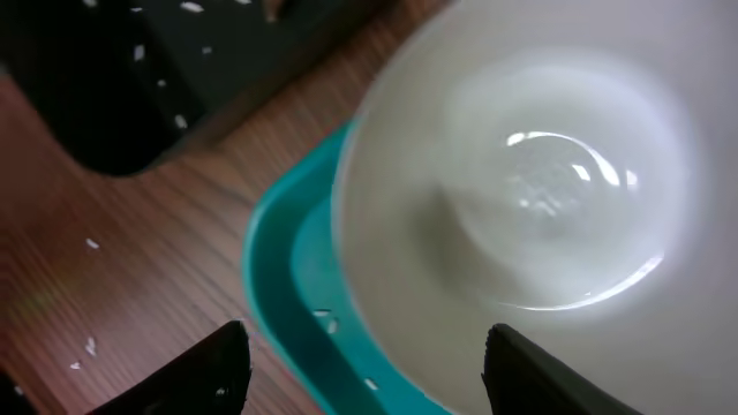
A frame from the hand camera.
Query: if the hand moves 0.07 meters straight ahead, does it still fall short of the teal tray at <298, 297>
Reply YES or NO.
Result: NO
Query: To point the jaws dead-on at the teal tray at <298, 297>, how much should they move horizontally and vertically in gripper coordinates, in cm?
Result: 2.9 centimeters left / 3.0 centimeters down
